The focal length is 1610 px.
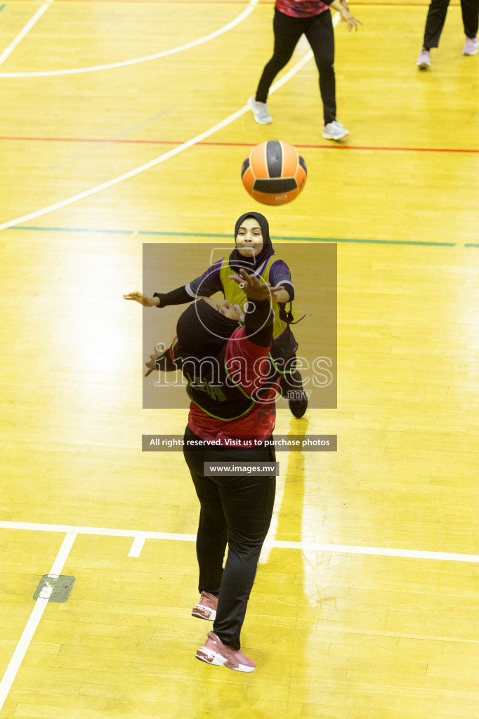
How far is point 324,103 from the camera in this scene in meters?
17.0

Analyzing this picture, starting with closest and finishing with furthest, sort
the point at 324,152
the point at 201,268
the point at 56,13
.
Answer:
the point at 201,268 < the point at 324,152 < the point at 56,13

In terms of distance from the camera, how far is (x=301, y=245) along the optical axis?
14.4m

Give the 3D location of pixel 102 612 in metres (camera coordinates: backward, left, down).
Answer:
(-9.02, 0.76, 1.42)

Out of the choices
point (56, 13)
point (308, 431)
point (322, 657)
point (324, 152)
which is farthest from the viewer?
point (56, 13)

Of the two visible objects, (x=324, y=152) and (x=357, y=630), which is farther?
(x=324, y=152)

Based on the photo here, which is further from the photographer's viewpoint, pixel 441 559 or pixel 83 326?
pixel 83 326

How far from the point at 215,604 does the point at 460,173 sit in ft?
26.8

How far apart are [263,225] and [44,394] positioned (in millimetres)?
3551

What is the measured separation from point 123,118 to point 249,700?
36.9 ft

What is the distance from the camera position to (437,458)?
1061 centimetres

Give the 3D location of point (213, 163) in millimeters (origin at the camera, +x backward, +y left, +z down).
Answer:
(-16766, 274, -2034)

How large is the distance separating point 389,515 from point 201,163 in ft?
24.9

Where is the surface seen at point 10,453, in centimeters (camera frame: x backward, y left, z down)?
(-1100, 156, 64)

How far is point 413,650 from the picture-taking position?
848 cm

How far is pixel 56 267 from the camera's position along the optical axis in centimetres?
1436

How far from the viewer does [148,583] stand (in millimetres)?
9305

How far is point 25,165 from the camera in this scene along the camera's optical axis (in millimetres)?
17016

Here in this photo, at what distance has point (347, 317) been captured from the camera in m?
12.9

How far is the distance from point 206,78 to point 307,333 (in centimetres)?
779

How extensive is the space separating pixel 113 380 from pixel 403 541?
330 centimetres

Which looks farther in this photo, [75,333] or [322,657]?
[75,333]

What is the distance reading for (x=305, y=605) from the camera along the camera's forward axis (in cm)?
900
